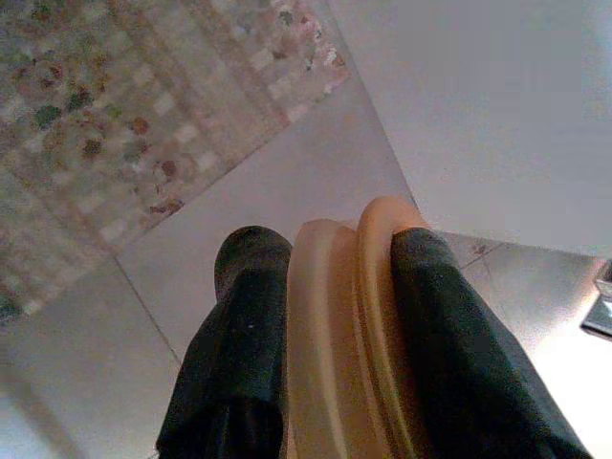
<question>Could you figure out which of the surface at x=547, y=22 and the surface at x=498, y=158 is farther away?</question>
<answer>the surface at x=498, y=158</answer>
<question>How far into the scene is the surface at x=350, y=156, counting from the camera? No need to be exact.</question>
<answer>67 cm</answer>
<question>As seen in the photo, which lies farther from the camera: the surface at x=379, y=285 or the surface at x=130, y=152?</question>
<answer>the surface at x=130, y=152</answer>
<question>100 cm — is the surface at x=127, y=139 closer than that to the camera?</question>
<answer>yes</answer>
<question>what is distance of the surface at x=228, y=86 to the camera
No need to be exact.</question>
<answer>61 cm</answer>
